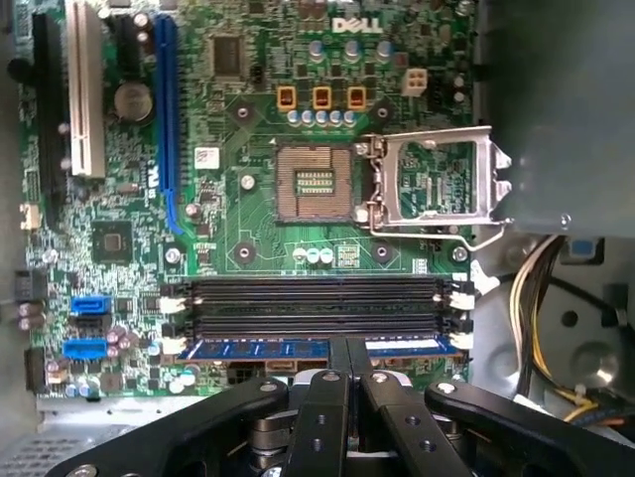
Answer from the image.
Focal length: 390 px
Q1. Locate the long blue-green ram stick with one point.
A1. 317,348

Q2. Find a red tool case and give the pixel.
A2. I can't spot any red tool case.

